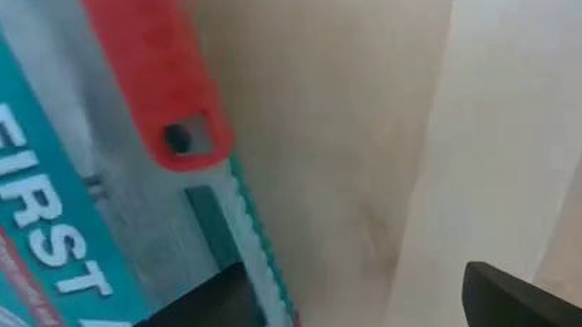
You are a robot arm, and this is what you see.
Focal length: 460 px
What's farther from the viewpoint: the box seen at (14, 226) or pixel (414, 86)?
Pixel (414, 86)
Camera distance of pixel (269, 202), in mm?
140 mm
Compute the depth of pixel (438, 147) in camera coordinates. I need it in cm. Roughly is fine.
13 cm
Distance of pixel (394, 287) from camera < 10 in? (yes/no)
Yes
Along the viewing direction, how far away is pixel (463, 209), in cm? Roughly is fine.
14 cm
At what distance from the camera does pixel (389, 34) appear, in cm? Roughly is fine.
12 cm
